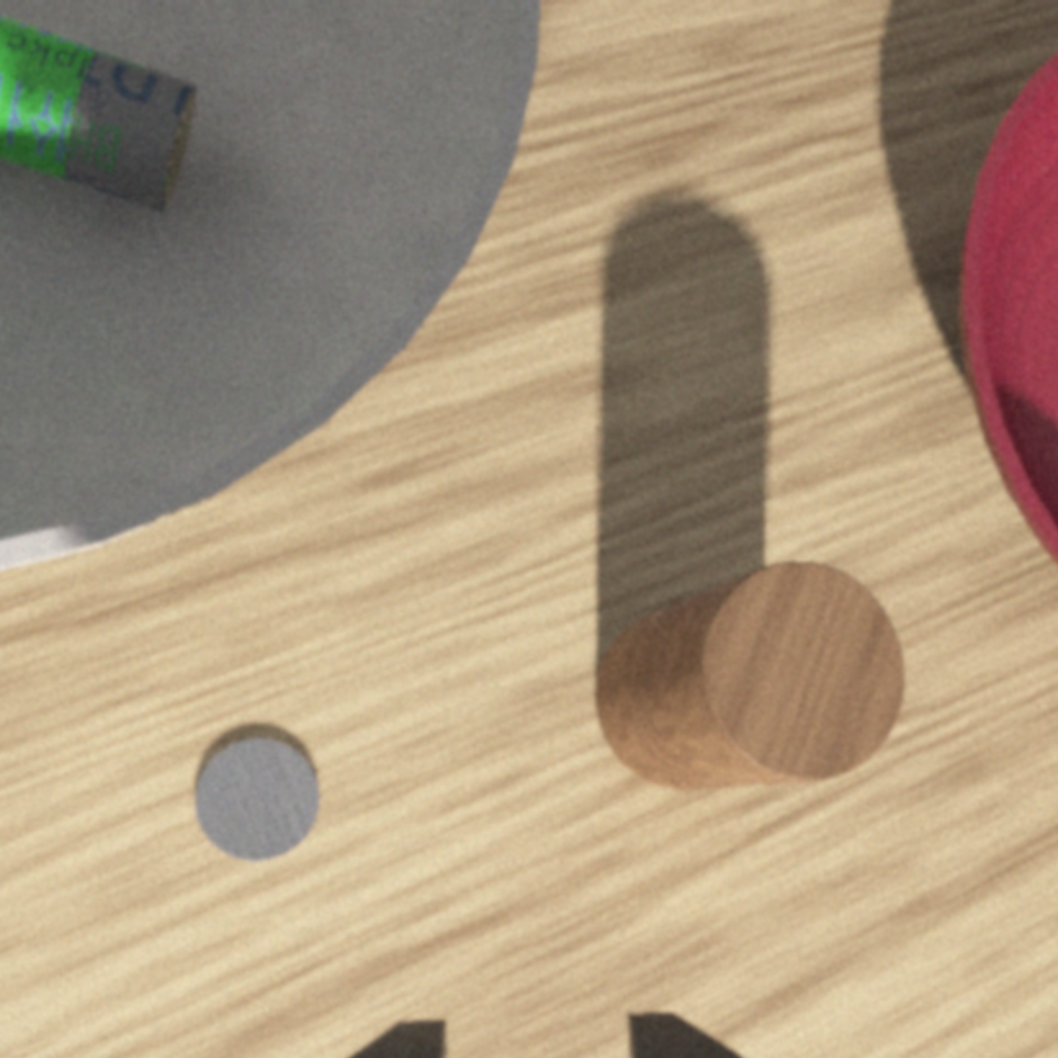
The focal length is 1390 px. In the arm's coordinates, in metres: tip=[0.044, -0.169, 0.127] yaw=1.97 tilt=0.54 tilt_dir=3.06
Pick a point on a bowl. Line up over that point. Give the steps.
Bowl: pixel (91, 312)
Spot straight below the gripper: (394, 957)
Error right in the picture ≈ -0.051 m
Error up in the picture ≈ 0.106 m
Picture right, in the arm's axes = (cos(yaw), sin(yaw)) = (cos(1.97), sin(1.97)) = (-0.389, 0.921)
Picture up, in the arm's axes = (-sin(yaw), cos(yaw)) = (-0.921, -0.389)
Move = error right × picture right + error up × picture up = -0.051 × (-0.389, 0.921) + 0.106 × (-0.921, -0.389) = (-0.078, -0.088) m
Target = tip + move = (0.044, -0.169) + (-0.078, -0.088) = (-0.034, -0.257) m
Length of the move = √((-0.078)² + (-0.088)²) = 0.118 m
Already lined up (within 0.02 m)? 0.118 ≥ 0.02, so no
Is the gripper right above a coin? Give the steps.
Coin: pixel (256, 799)
Spot straight below the gripper: (394, 957)
Error right in the picture ≈ -0.024 m
Error up in the picture ≈ 0.026 m
Picture right, in the arm's axes = (cos(yaw), sin(yaw)) = (cos(1.97), sin(1.97)) = (-0.389, 0.921)
Picture up, in the arm's axes = (-sin(yaw), cos(yaw)) = (-0.921, -0.389)
Move = error right × picture right + error up × picture up = -0.024 × (-0.389, 0.921) + 0.026 × (-0.921, -0.389) = (-0.015, -0.032) m
Target = tip + move = (0.044, -0.169) + (-0.015, -0.032) = (0.029, -0.201) m
Length of the move = √((-0.015)² + (-0.032)²) = 0.035 m
Lined up (within 0.02 m)? 0.035 ≥ 0.02, so no
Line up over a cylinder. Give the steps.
Cylinder: pixel (755, 683)
Spot straight below the gripper: (394, 957)
Error right in the picture ≈ 0.044 m
Error up in the picture ≈ 0.041 m
Picture right, in the arm's axes = (cos(yaw), sin(yaw)) = (cos(1.97), sin(1.97)) = (-0.389, 0.921)
Picture up, in the arm's axes = (-sin(yaw), cos(yaw)) = (-0.921, -0.389)
Move = error right × picture right + error up × picture up = 0.044 × (-0.389, 0.921) + 0.041 × (-0.921, -0.389) = (-0.055, 0.025) m
Target = tip + move = (0.044, -0.169) + (-0.055, 0.025) = (-0.011, -0.144) m
Length of the move = √((-0.055)² + 0.025²) = 0.060 m
Already lined up (within 0.02 m)? 0.060 ≥ 0.02, so no
